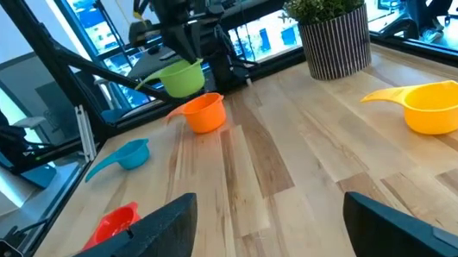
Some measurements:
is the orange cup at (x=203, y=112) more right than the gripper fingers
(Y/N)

N.

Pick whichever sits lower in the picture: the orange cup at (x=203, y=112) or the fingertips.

The fingertips.

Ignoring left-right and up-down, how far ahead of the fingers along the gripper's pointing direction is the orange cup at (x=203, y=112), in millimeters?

432 millimeters.

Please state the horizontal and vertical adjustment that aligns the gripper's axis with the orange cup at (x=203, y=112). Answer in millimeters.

Left: 92 millimeters, then down: 54 millimeters.

